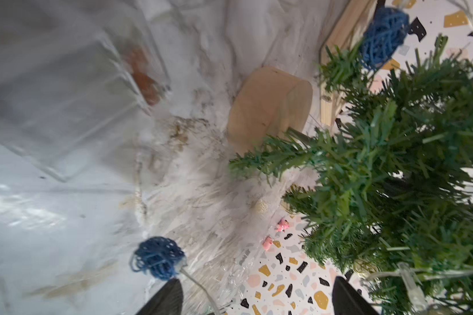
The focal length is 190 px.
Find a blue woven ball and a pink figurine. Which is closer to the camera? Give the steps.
Blue woven ball: at (388, 28), depth ≈ 12.0 cm
Pink figurine: at (283, 225), depth ≈ 77.5 cm
Depths: 12.0 < 77.5
Closer to the camera: blue woven ball
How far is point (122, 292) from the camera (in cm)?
21.6
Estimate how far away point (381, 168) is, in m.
0.12
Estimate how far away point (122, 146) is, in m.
0.14
